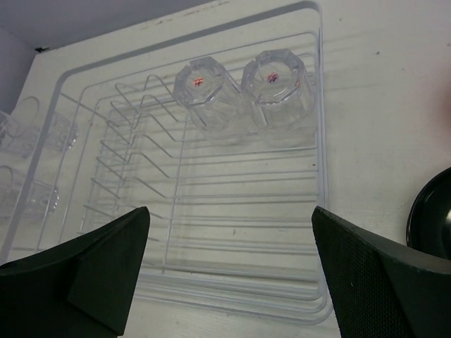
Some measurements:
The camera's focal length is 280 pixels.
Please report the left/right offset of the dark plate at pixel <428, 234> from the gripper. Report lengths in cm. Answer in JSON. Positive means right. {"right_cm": 18.6}
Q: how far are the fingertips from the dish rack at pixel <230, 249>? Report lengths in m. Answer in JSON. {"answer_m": 0.213}
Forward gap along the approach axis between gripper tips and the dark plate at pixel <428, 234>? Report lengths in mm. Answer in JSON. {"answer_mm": 39}
